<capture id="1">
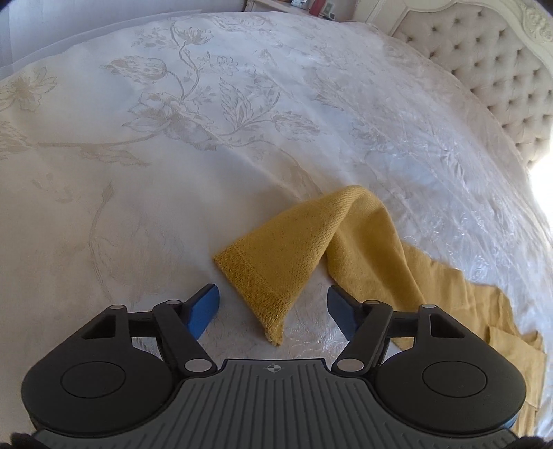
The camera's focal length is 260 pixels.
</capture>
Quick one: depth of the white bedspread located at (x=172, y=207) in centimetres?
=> 15.0 cm
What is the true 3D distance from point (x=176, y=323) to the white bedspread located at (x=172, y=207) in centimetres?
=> 8.9 cm
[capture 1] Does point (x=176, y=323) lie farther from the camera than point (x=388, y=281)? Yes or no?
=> no
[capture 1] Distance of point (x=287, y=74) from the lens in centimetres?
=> 31.8 cm
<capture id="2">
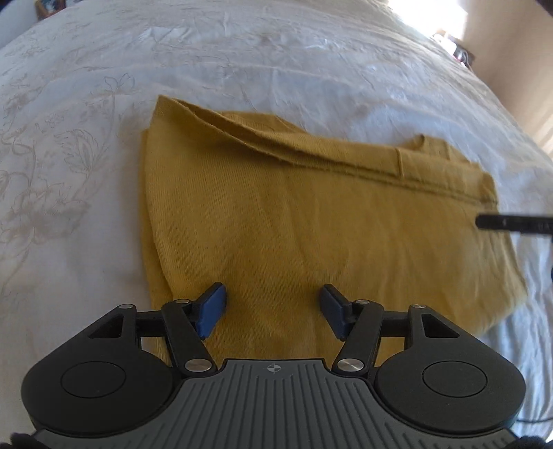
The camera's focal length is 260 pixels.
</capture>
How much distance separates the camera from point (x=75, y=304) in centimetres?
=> 12.0 cm
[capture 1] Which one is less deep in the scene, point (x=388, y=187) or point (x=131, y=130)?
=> point (x=131, y=130)
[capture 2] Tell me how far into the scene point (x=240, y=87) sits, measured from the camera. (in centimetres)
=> 24.8 cm
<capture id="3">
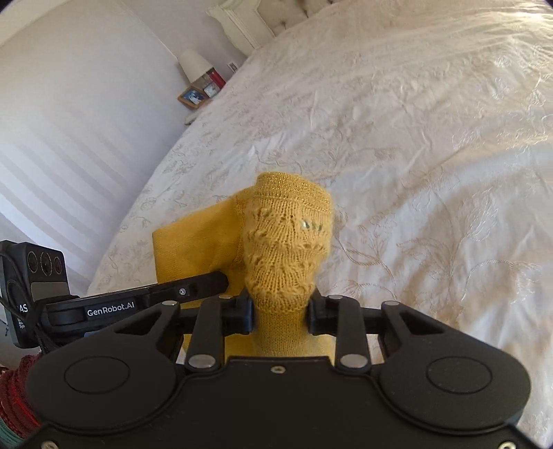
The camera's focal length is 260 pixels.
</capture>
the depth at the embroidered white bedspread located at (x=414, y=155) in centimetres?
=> 30.1 cm
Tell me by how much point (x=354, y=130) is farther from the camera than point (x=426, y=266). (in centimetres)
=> 18.3 cm
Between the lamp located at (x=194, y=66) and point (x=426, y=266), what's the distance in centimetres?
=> 188.7 cm
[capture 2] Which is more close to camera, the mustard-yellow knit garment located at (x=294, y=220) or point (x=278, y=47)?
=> the mustard-yellow knit garment located at (x=294, y=220)
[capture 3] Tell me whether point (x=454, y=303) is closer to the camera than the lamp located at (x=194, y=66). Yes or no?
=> yes
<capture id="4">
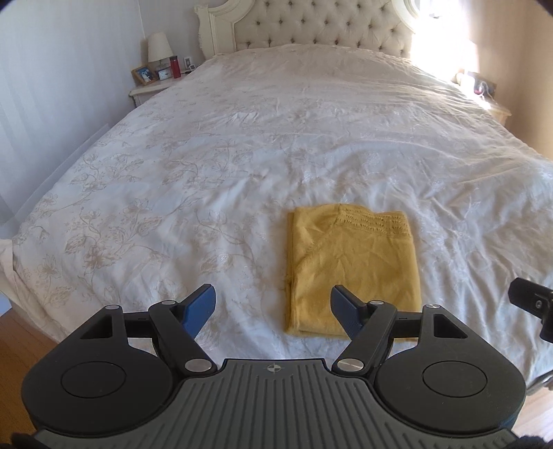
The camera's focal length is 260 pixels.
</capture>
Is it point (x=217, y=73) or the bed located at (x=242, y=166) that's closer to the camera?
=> the bed located at (x=242, y=166)
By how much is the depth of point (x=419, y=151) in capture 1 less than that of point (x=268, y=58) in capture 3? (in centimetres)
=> 68.3 cm
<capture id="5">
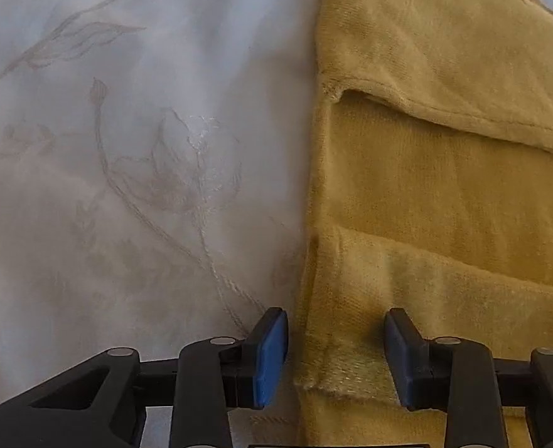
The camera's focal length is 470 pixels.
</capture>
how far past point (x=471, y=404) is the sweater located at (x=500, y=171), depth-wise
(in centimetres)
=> 12.6 cm
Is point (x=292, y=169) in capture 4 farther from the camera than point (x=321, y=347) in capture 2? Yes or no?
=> yes
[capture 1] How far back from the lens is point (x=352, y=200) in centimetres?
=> 18.6 cm
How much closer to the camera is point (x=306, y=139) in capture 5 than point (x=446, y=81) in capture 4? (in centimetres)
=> 90.8 cm
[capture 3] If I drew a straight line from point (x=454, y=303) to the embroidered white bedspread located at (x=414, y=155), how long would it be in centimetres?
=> 20.2 cm
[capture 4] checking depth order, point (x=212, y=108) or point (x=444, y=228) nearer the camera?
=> point (x=444, y=228)
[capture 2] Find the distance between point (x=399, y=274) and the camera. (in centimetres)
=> 17.7 cm
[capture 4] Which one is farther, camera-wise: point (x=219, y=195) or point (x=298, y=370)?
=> point (x=219, y=195)
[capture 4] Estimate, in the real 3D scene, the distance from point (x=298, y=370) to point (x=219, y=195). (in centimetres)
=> 50.1 cm
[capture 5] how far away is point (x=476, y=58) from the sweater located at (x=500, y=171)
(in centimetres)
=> 6.9 cm
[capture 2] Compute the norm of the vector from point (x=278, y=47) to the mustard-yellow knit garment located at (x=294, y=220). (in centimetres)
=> 33.0 cm
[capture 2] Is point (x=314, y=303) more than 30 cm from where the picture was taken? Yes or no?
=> no
